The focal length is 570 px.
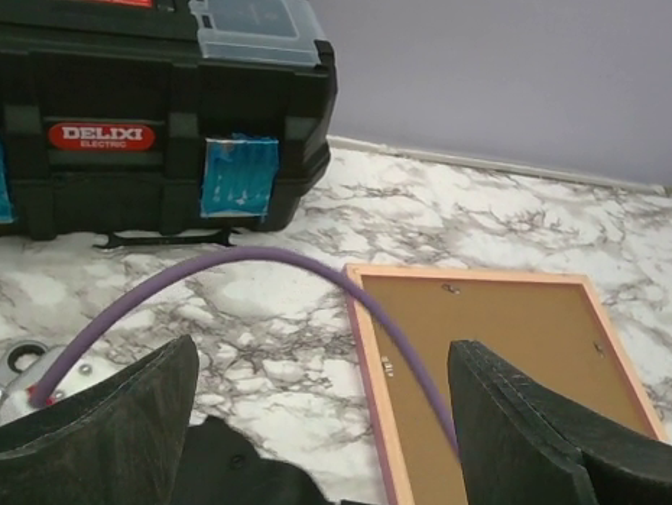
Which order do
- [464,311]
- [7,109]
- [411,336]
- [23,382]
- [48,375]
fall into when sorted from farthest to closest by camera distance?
[464,311] → [411,336] → [23,382] → [7,109] → [48,375]

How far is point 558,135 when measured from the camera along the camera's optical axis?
0.85m

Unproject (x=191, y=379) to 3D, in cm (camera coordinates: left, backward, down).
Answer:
(3.9, -15.2, 3.4)

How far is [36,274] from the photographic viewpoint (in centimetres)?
53.0

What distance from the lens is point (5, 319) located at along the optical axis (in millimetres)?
493

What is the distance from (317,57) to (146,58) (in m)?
0.15

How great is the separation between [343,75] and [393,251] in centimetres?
22.9

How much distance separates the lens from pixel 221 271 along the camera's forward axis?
59.3cm

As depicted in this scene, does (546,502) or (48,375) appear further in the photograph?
(48,375)

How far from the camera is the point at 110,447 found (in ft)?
0.32

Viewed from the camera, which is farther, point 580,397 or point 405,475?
point 580,397

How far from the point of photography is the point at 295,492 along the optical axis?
207 mm

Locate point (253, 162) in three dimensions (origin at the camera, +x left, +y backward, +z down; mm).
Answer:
(74, -519, -80)

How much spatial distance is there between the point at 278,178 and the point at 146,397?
0.44 m

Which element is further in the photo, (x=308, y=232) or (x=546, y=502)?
(x=308, y=232)

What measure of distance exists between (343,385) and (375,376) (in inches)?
1.28

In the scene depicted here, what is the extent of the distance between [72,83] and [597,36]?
62.1 centimetres

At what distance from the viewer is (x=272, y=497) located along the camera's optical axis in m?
0.20

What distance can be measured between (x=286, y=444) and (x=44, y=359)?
218 mm

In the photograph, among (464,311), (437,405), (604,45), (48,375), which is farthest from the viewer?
(604,45)

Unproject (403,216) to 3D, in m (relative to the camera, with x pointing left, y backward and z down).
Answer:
(-0.087, -0.726, -0.045)

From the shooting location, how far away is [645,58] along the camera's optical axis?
0.76 meters

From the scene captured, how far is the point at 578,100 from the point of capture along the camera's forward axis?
80.4cm
